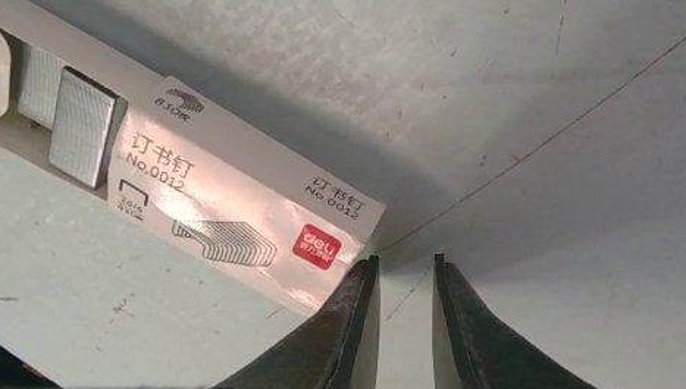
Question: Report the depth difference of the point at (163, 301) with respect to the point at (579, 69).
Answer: by 7.1 centimetres

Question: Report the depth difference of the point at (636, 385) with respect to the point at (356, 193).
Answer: by 2.1 centimetres

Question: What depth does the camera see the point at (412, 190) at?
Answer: 13.9 centimetres or so.

